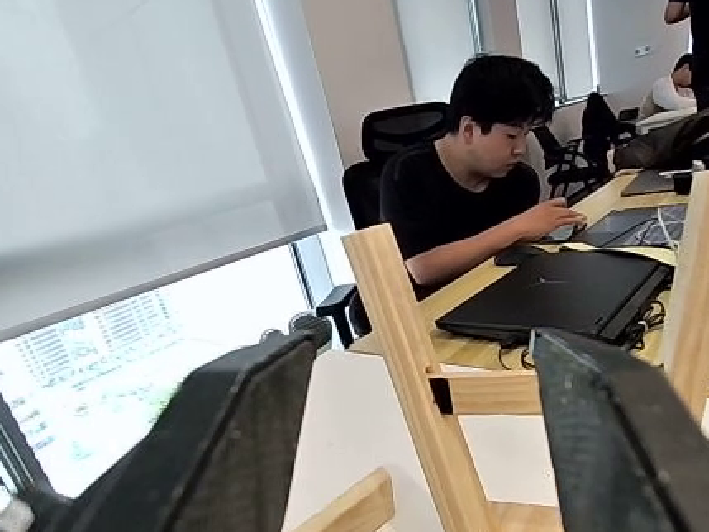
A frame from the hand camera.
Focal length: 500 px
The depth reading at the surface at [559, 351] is 84 millimeters.
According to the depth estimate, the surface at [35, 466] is 1300 millimeters from the camera.
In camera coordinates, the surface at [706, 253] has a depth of 205 millimeters.
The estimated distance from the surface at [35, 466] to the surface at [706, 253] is 1517 millimeters.
